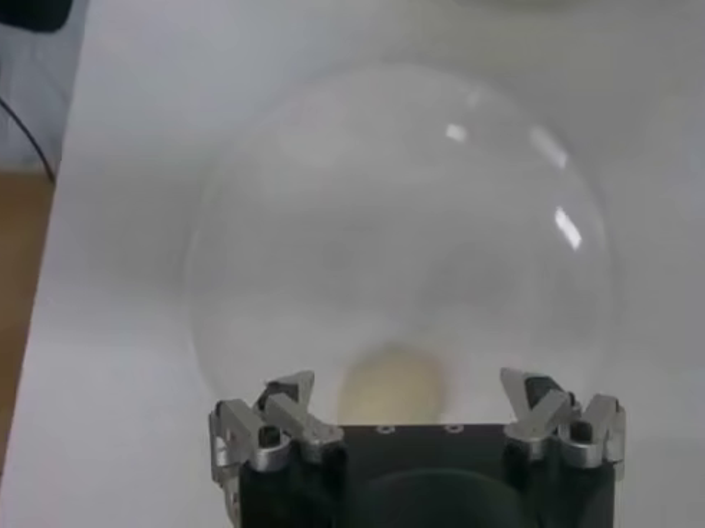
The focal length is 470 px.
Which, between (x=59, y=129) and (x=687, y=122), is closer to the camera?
(x=687, y=122)

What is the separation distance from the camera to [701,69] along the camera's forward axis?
39.2 centimetres

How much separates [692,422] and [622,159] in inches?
9.41

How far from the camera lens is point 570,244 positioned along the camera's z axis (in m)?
0.364

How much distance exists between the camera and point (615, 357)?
0.377 metres

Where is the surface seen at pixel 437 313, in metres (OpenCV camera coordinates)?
(0.065, 0.038, 0.357)

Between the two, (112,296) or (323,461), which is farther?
(112,296)

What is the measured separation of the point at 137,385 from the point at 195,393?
0.128 ft

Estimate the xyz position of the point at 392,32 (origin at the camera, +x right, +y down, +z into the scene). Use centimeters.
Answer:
(3.1, -17.5, 35.9)

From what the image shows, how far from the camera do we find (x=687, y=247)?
38.9 centimetres

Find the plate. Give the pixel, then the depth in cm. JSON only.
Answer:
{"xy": [398, 215], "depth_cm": 35.3}

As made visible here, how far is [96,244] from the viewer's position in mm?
331

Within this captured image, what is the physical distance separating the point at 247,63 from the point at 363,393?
253 mm

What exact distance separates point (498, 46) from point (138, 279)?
32.1cm

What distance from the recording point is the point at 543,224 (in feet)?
1.189

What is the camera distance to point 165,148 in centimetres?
33.7

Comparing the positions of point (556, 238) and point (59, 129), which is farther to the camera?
point (59, 129)

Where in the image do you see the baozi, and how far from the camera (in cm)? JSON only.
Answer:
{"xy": [394, 385], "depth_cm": 35.2}

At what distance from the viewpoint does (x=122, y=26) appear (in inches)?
13.22
